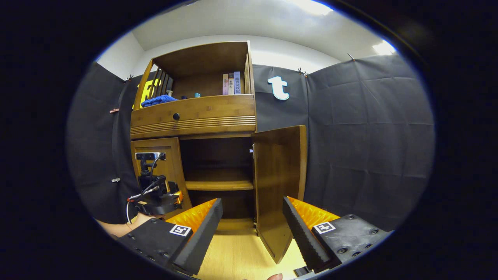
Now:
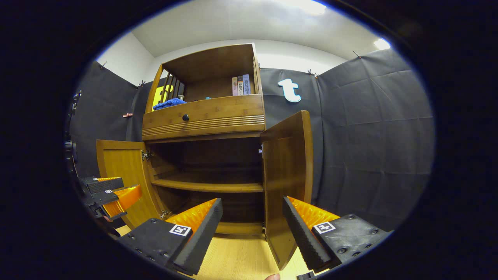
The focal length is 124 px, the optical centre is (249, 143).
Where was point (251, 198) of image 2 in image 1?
[241, 195]
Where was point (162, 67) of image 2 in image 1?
[153, 62]
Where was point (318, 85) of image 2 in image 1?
[307, 84]
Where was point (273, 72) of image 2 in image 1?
[263, 69]
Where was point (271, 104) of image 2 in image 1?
[260, 101]
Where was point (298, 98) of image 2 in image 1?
[286, 95]
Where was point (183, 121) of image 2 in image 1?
[173, 120]
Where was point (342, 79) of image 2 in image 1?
[332, 80]
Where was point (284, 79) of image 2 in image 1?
[274, 76]
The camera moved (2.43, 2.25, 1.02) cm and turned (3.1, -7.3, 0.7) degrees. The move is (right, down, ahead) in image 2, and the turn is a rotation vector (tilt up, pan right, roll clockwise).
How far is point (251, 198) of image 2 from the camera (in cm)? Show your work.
Same point in image 1: (241, 195)
Lens distortion: too large to triangulate
Estimated depth ≈ 77.6 cm
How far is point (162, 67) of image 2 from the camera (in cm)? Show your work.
Same point in image 1: (153, 62)
Lens distortion: too large to triangulate
Estimated depth ≈ 49.7 cm
